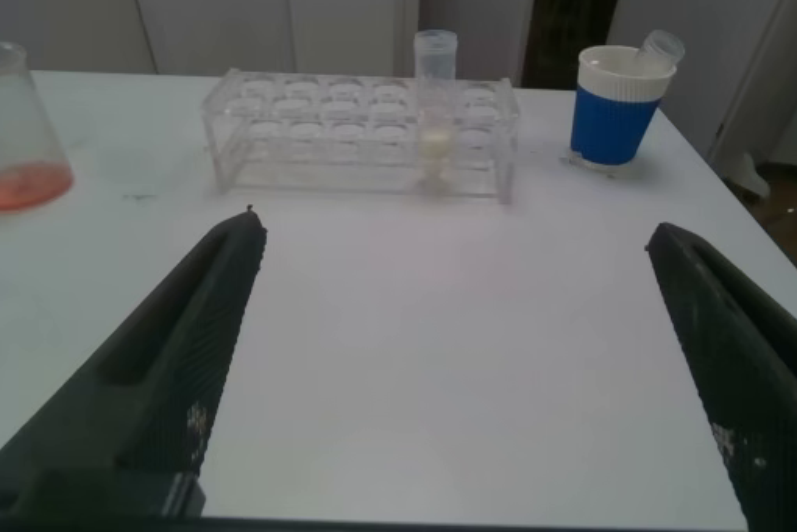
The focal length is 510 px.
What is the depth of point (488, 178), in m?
0.426
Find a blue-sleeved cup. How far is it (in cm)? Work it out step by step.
Pixel: (621, 86)
Endpoints: (585, 163), (634, 48)
Span in pixels = sqrt((634 - 585)**2 + (163 - 48)**2) = 125 px
Actual span ~ 10.5 cm
Distance from the camera = focal length * actual span / span in pixels = 510 * 10.5 / 125 = 42.8 cm
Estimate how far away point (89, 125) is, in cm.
49.8
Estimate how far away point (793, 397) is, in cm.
7.6
